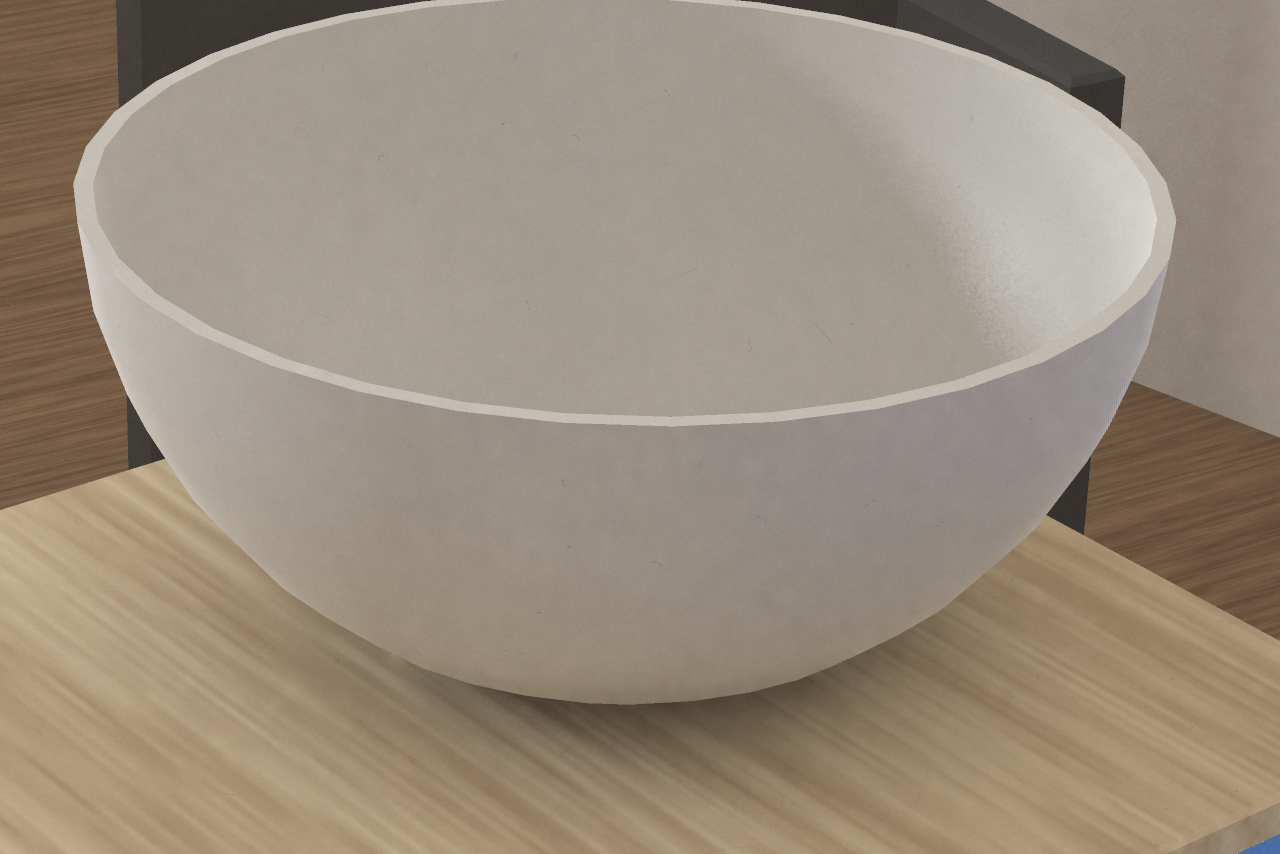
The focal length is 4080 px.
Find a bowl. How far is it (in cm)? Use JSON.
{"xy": [620, 289], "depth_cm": 72.0}
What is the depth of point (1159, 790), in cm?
62.1
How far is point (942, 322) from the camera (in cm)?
69.8
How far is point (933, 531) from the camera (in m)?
0.593
